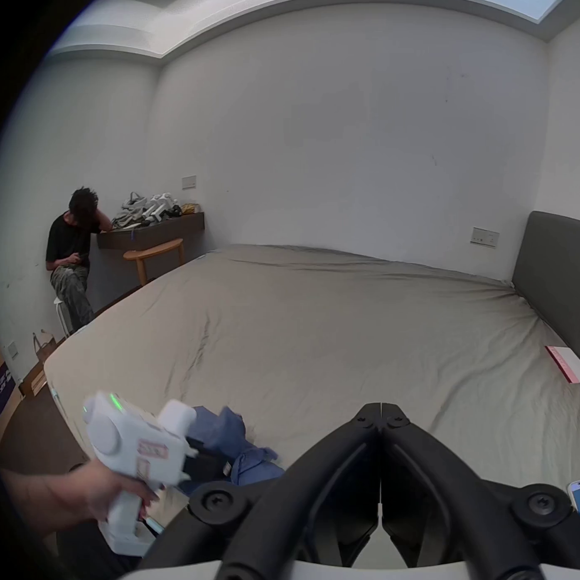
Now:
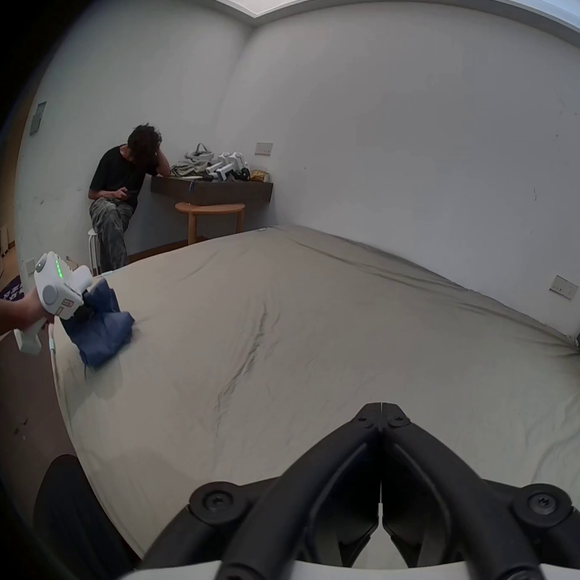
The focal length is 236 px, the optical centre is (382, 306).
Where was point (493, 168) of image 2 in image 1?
[389, 148]
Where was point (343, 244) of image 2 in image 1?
[273, 251]
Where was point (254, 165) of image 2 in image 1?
[184, 200]
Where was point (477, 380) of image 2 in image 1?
[389, 333]
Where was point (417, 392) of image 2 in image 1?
[330, 351]
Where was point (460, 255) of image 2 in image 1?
[377, 233]
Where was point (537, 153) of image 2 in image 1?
[429, 122]
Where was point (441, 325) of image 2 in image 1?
[359, 296]
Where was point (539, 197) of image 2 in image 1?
[438, 162]
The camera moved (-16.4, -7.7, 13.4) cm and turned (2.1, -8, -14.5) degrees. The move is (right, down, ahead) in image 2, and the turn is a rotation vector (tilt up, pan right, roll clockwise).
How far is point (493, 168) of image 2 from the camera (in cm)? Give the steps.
In image 1: (389, 148)
Lens distortion: too large to triangulate
Depth by eye ≈ 101.6 cm
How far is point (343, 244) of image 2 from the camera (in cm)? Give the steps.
In image 1: (273, 251)
Lens distortion: too large to triangulate
Depth by eye ≈ 129.2 cm
